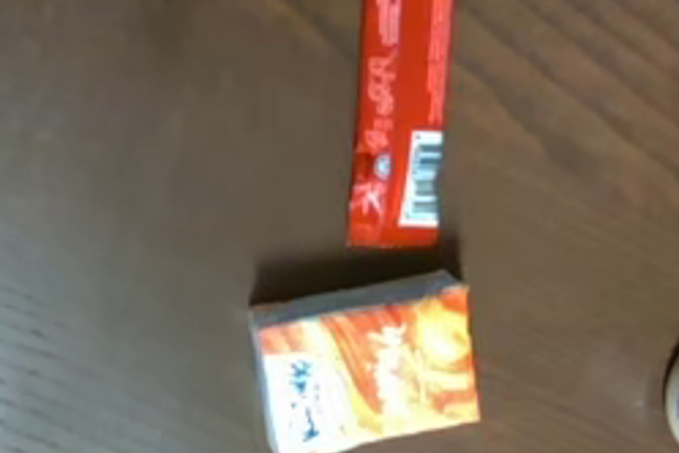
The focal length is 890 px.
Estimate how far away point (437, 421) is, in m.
0.308
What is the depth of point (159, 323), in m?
0.312
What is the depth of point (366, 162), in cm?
30.0
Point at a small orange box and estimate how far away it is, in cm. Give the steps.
Pixel: (366, 350)
Edge pixels: (263, 389), (469, 349)
Span in pixels = √((469 − 263)² + (389 − 349)²) = 210 px
Physical span ≈ 7.2 cm
Depth = focal length × physical span / span in pixels = 890 × 7.2 / 210 = 30.5 cm
